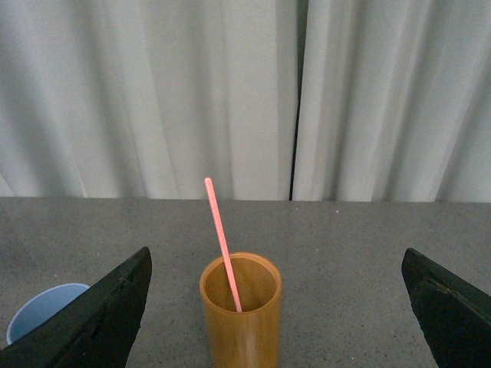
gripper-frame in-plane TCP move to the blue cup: Left: 21 cm, down: 20 cm.
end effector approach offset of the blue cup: 14 cm.
